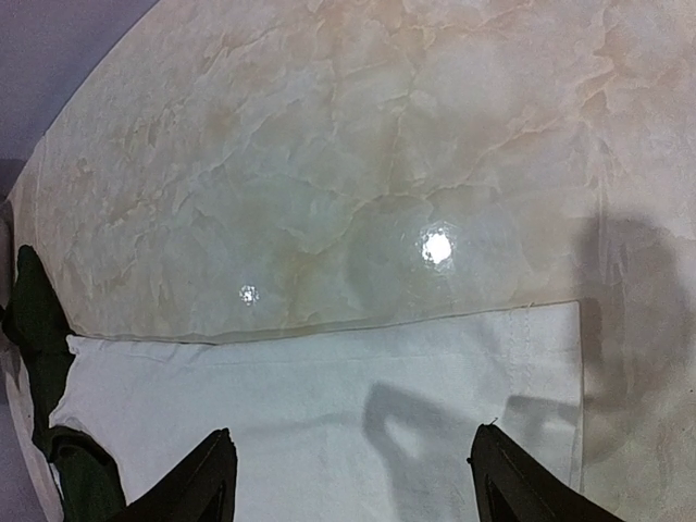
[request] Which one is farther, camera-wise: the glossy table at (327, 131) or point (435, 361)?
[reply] The glossy table at (327, 131).
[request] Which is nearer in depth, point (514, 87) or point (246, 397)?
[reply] Point (514, 87) is in front.
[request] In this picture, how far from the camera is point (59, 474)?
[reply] Estimated at 0.334 metres.
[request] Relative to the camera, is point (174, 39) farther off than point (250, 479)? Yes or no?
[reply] Yes
